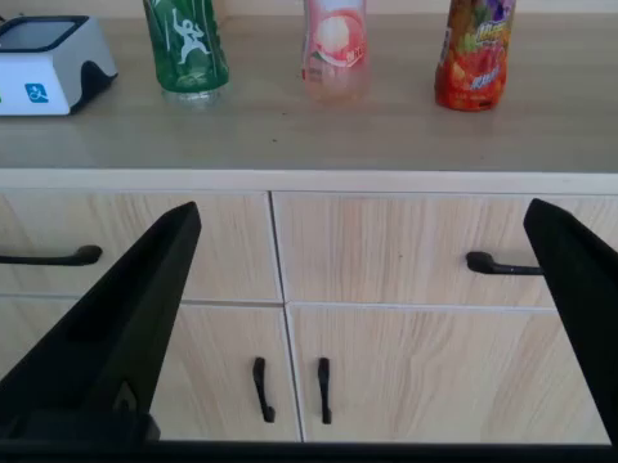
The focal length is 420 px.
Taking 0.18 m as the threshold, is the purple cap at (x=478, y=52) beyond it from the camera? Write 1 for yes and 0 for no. 1
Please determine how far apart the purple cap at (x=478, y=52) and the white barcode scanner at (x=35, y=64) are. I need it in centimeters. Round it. 34 cm.
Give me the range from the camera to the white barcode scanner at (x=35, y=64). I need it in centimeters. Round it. 34 cm.
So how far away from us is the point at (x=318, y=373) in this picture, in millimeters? 415 mm.
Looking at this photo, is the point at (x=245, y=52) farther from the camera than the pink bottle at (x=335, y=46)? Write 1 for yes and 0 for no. 1
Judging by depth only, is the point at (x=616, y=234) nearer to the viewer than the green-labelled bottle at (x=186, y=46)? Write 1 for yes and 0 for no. 1
